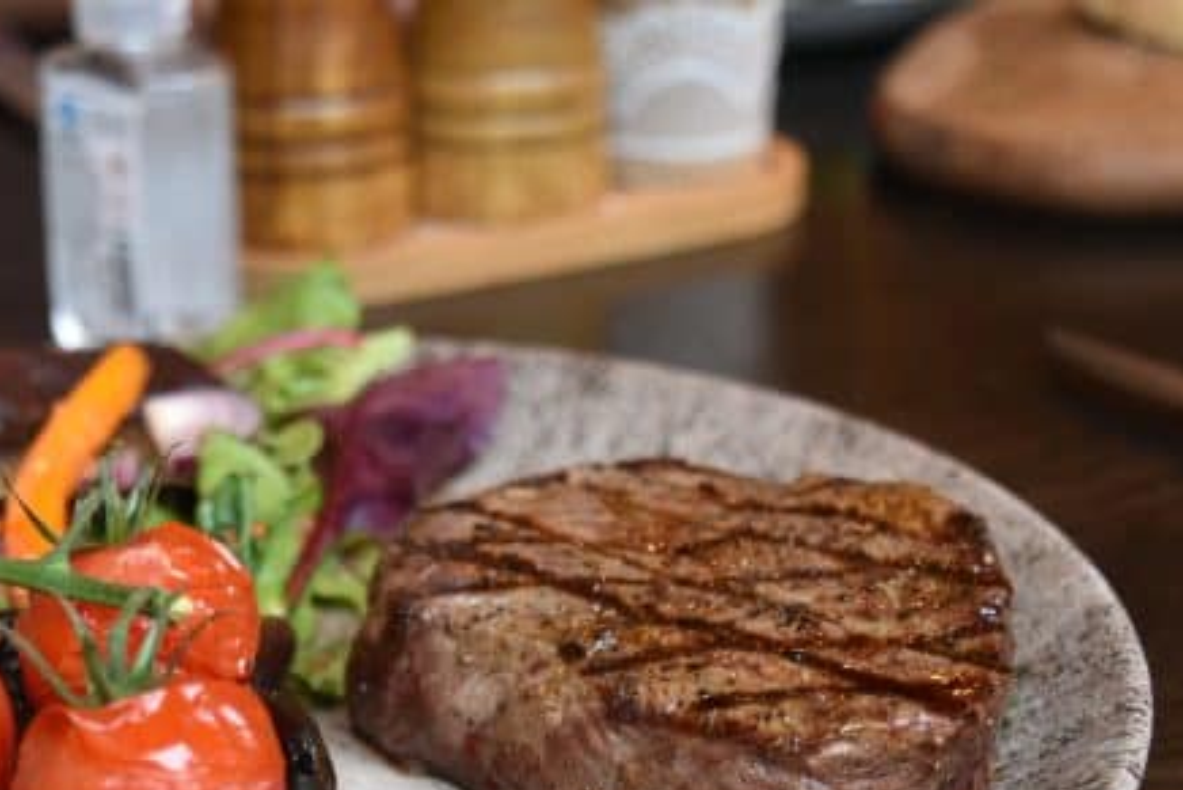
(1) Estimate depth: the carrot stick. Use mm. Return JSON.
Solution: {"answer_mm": 588}
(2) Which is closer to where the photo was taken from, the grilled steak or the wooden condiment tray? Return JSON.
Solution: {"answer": "grilled steak"}
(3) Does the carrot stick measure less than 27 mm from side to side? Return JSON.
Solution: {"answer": true}
